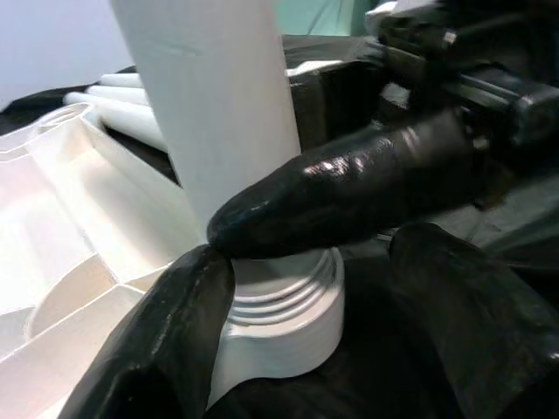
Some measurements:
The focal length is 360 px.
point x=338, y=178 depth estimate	8.4cm
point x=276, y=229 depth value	9.1cm
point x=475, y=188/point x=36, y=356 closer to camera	point x=475, y=188
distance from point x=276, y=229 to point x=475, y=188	5.1cm
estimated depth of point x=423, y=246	8.4cm
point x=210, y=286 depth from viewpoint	7.9cm
